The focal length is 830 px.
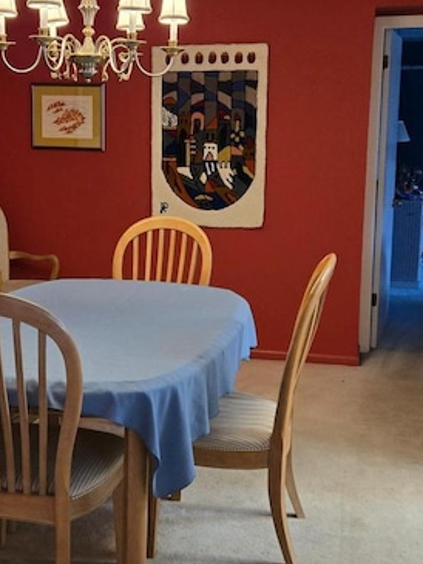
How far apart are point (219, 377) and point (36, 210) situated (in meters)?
3.12

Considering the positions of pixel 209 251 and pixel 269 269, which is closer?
pixel 209 251

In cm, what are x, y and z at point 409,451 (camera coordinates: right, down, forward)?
(88, 76, 379)

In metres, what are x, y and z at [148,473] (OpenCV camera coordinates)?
(-0.19, 0.56, 2.46)

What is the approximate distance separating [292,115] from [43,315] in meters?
3.26

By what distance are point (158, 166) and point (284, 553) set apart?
3016 millimetres

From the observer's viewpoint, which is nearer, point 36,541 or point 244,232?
point 36,541

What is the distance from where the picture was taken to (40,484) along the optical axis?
224 centimetres

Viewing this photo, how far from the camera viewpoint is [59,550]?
2279 mm

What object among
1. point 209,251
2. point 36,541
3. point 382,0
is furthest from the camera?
point 382,0

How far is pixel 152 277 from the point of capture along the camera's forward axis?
17.2 ft

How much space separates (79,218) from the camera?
5418 millimetres

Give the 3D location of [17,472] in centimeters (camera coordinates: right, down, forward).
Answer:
(-57, 56, 241)

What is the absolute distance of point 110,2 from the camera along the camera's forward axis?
5124 mm

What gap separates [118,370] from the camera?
240 centimetres

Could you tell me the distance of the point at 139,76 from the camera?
5175mm

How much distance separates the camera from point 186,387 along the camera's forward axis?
94.2 inches

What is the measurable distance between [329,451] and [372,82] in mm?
2295

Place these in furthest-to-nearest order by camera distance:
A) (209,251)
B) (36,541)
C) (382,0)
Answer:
1. (382,0)
2. (209,251)
3. (36,541)

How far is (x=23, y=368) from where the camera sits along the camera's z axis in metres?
2.24

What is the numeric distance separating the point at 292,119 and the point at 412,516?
2.62 m

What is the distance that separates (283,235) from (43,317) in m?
3.21

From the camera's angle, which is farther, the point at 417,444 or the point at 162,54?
the point at 162,54
